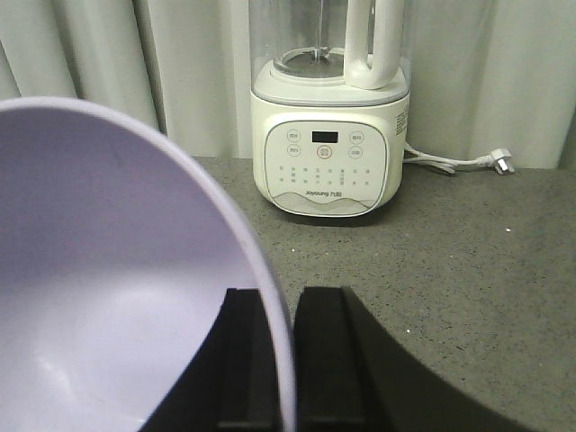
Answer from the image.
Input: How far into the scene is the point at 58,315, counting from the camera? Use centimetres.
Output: 16.3 centimetres
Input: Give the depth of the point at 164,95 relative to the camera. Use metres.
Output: 0.717 metres
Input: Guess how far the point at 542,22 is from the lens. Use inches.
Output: 24.0 inches
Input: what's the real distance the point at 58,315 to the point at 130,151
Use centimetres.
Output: 7.6 centimetres
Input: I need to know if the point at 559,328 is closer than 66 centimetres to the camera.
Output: Yes
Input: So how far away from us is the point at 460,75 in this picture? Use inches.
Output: 25.8 inches
